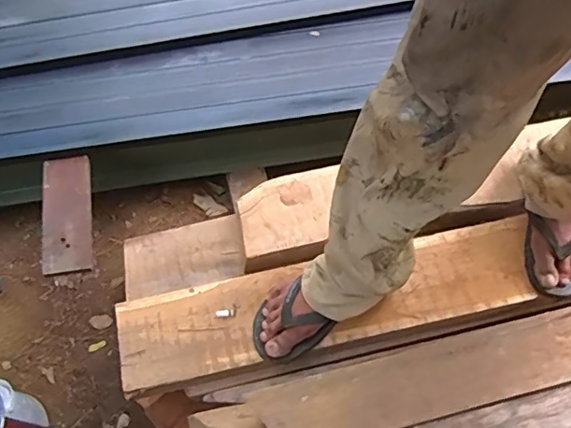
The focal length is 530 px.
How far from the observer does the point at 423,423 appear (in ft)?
2.442

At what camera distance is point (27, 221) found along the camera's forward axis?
3.975 ft

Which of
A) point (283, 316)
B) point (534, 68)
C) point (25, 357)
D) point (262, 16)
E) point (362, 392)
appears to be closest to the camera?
point (534, 68)

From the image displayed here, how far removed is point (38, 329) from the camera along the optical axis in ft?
3.678

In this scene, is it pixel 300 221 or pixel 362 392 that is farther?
pixel 300 221

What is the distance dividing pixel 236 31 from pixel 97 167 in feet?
1.426

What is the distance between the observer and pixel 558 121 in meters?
1.071

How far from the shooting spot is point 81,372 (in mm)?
1085

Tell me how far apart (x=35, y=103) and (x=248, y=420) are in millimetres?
745

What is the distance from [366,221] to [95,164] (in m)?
0.625

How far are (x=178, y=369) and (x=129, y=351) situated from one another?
84 mm

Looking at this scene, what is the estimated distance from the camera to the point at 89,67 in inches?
43.27

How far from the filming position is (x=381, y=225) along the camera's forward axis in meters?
0.705

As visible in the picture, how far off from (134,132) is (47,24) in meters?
0.337

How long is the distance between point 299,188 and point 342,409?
0.409 meters

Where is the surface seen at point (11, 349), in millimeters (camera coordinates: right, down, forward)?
(-585, 291, 1101)

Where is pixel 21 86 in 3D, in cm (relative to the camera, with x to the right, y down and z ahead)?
(-54.2, -26.3, 106.1)

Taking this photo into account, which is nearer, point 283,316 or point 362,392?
point 362,392

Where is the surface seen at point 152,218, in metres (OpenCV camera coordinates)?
(-0.314, 0.010, 1.240)

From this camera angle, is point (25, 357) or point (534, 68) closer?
point (534, 68)

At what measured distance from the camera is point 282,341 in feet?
2.660

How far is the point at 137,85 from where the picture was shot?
1.091 metres

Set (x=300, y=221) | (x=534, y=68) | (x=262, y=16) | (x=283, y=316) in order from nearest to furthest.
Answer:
(x=534, y=68)
(x=283, y=316)
(x=300, y=221)
(x=262, y=16)
